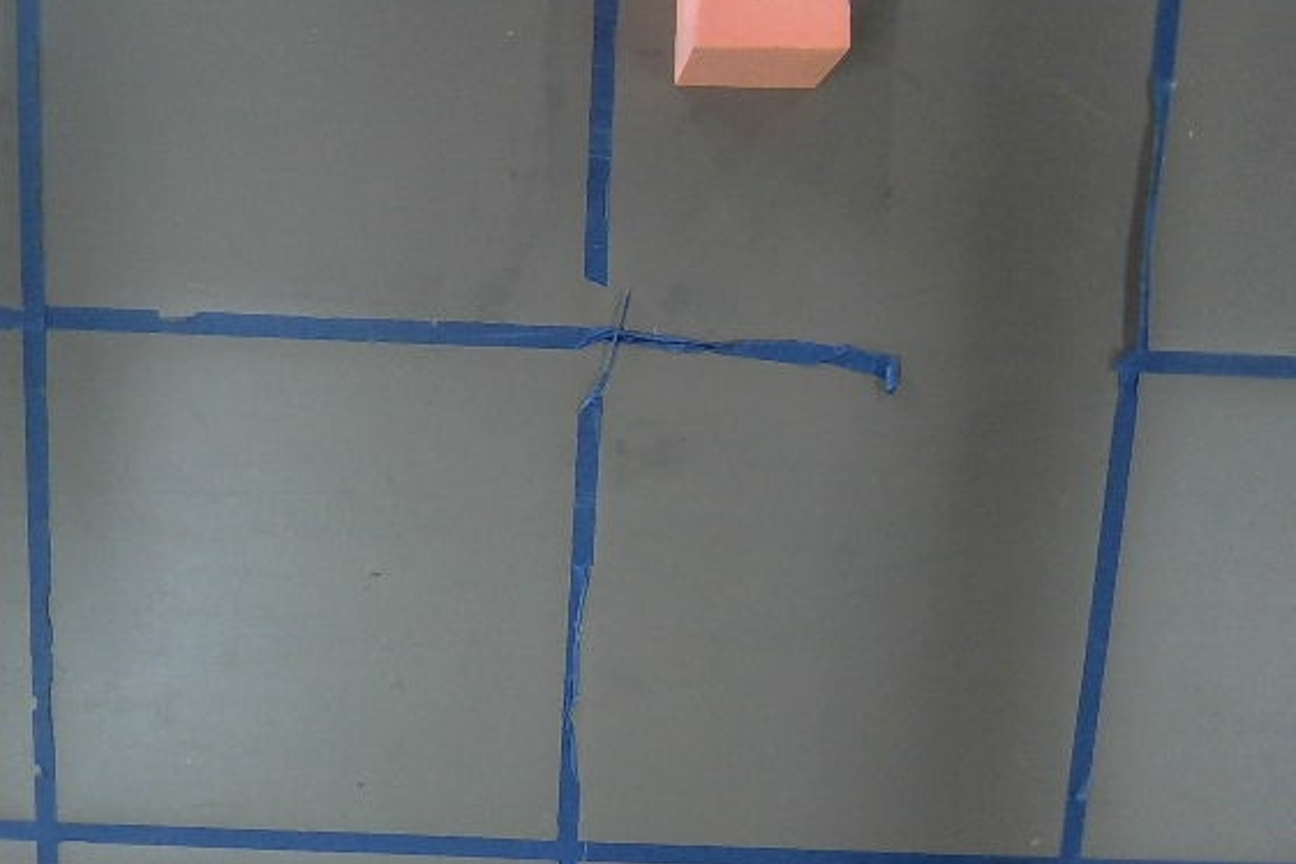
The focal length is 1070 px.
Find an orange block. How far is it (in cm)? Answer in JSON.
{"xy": [758, 15], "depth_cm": 39.4}
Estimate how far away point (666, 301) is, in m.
0.47
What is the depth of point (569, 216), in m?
0.46
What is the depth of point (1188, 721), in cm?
49.6
